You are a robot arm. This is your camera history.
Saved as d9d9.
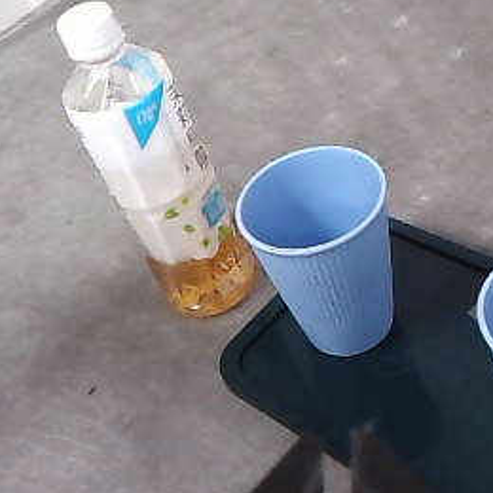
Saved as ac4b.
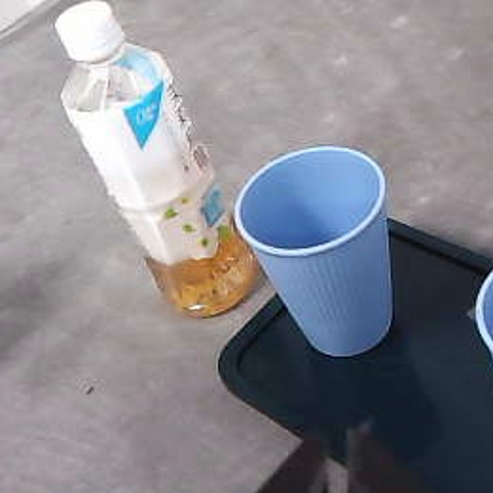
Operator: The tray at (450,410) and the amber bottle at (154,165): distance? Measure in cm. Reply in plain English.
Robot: The real-world distance between the tray at (450,410) and the amber bottle at (154,165) is approximately 21.4 centimetres.
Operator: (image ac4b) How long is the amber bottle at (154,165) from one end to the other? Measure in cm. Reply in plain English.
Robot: The longest measurement of the amber bottle at (154,165) is around 21.0 centimetres.
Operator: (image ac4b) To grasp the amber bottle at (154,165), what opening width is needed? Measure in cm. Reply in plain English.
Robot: The span of the amber bottle at (154,165) from edge to edge is 5.9 centimetres.
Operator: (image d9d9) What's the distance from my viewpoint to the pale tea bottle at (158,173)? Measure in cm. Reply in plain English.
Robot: The scene depth at the pale tea bottle at (158,173) is 48.6 centimetres.
